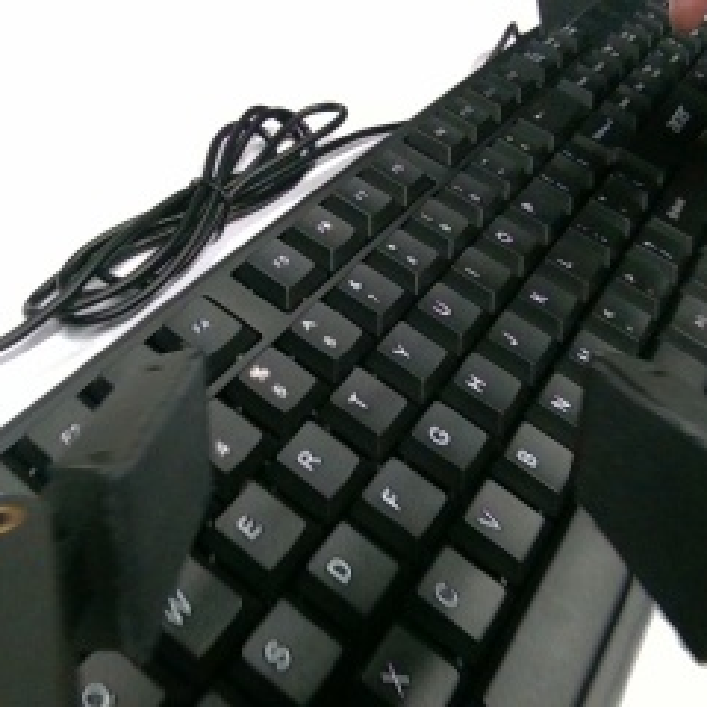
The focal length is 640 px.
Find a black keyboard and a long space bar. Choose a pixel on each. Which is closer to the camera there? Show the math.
Black keyboard: at (549, 234), depth: about 19.6 cm
Long space bar: at (570, 614), depth: about 12.6 cm
Compare the depths: 12.6 < 19.6
Closer: long space bar
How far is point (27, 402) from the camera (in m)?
0.156
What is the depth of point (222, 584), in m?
0.117
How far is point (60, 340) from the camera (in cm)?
16.8
